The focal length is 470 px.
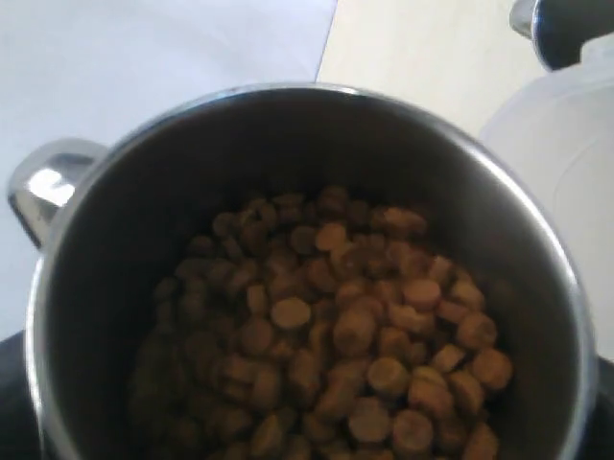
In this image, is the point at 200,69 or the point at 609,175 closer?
the point at 609,175

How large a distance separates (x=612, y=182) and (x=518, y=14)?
11.1cm

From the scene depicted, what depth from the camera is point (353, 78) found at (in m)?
0.528

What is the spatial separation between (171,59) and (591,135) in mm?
360

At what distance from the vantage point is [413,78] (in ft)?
1.453

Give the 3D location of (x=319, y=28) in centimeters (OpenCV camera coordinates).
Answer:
(1.6, -20.3, 53.3)

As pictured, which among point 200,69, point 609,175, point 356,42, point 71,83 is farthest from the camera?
point 356,42

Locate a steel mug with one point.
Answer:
[241, 144]

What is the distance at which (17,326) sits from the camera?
1.517 ft

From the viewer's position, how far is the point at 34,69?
0.407 m

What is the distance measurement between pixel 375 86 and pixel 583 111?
0.765 feet

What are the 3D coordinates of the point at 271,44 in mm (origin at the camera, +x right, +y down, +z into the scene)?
(-36, -175, 506)

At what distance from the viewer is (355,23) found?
1.763 feet

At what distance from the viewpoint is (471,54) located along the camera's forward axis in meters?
0.387

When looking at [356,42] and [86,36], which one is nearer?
[86,36]

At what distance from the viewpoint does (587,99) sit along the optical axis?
0.287 meters

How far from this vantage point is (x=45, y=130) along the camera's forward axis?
424 millimetres

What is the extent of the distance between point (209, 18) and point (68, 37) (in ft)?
0.421
